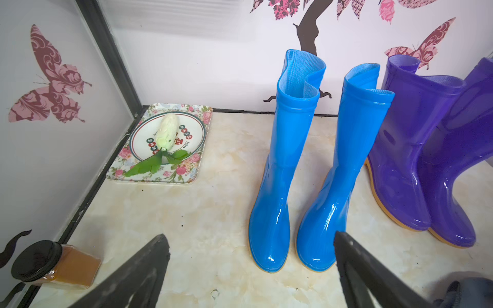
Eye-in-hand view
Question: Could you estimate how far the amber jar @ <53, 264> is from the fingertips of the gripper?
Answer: The separation between the fingertips and the amber jar @ <53, 264> measures 31.2 centimeters.

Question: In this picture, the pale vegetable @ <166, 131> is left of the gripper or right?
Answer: To center on the pale vegetable @ <166, 131>, the arm must translate left.

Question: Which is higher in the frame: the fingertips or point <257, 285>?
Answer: The fingertips are higher in the frame.

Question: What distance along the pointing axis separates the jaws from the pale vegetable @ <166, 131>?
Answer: The forward distance from the fingertips along the gripper's pointing direction to the pale vegetable @ <166, 131> is 37.4 centimeters.

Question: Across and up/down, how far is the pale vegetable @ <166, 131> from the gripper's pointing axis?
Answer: The alignment correction needed for the pale vegetable @ <166, 131> in the tool frame is 22.1 centimeters to the left and 8.4 centimeters down.

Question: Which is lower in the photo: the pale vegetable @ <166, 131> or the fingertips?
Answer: In the photo, the fingertips appear lower than the pale vegetable @ <166, 131>.

